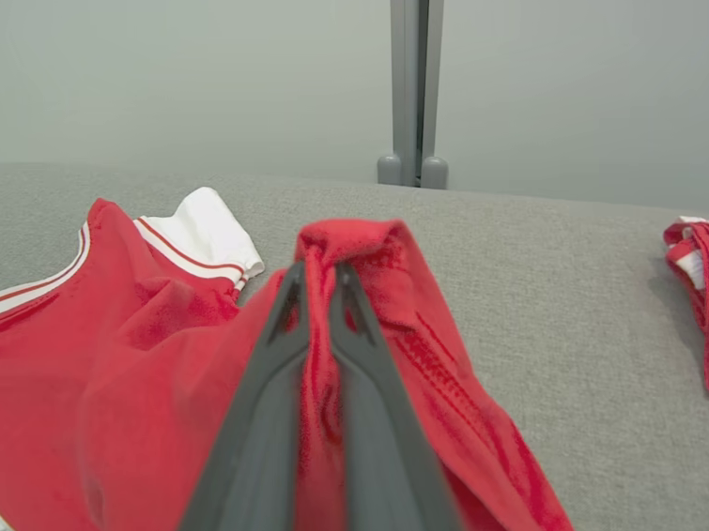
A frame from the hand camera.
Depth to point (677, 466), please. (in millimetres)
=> 231 millimetres.
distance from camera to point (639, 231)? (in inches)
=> 14.6 inches.
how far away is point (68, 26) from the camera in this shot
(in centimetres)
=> 70.6 centimetres.
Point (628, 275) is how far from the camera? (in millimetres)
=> 330 millimetres.
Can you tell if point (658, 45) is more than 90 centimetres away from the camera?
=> No.
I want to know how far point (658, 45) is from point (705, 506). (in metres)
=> 0.510 metres.
